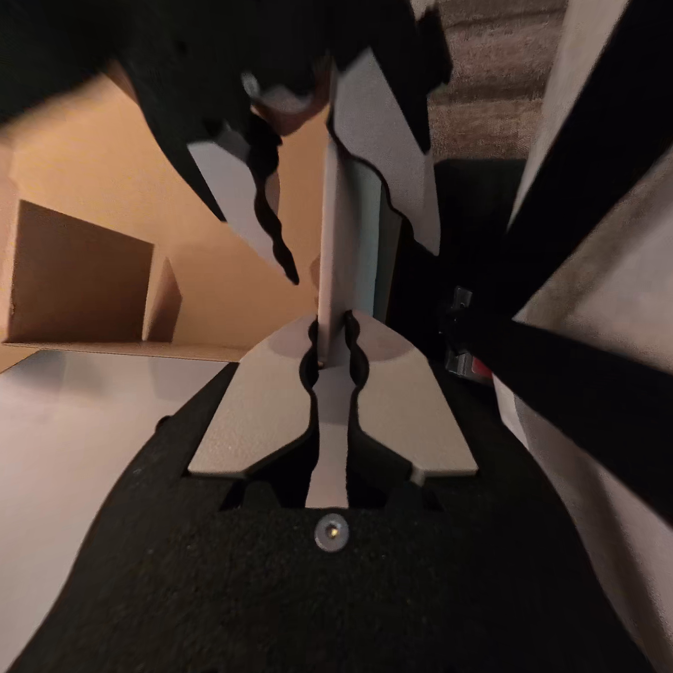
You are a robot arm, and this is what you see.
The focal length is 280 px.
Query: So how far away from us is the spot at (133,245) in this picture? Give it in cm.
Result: About 25.7 cm from the camera.
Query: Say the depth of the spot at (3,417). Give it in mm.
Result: I'd say 310 mm.
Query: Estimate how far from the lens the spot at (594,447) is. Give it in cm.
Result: Close to 6.4 cm.
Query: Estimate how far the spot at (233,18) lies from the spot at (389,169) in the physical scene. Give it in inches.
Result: About 2.7 in.
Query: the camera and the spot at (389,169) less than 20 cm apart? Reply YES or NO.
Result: YES
